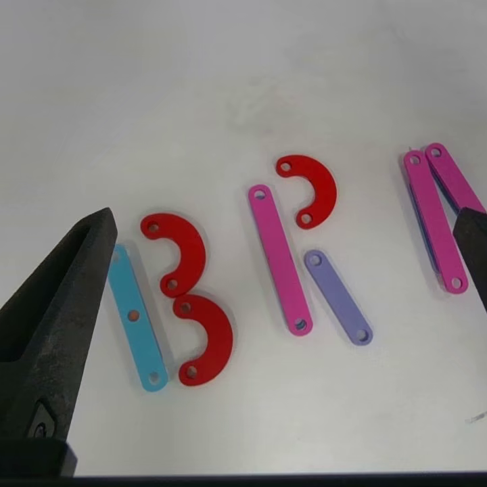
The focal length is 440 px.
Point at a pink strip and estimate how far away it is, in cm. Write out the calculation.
Position in the image: (278, 256)
Edges: (256, 185), (303, 334)
Size in the image = sqrt((303 - 256)^2 + (334 - 185)^2) = 156 px
Actual size ≈ 13.1 cm
Distance from the camera = focal length * actual size / size in the image = 440 * 13.1 / 156 = 36.9 cm
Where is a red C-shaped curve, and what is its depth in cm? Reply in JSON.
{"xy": [164, 225], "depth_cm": 36.5}
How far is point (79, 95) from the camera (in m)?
0.401
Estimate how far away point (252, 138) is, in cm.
39.6
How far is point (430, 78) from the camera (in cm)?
42.1
